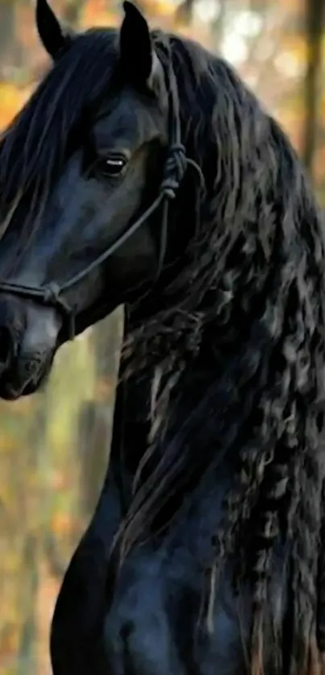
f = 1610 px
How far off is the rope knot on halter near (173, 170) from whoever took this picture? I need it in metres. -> 2.41
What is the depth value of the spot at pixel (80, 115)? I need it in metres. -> 2.38
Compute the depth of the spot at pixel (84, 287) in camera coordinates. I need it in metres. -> 2.39
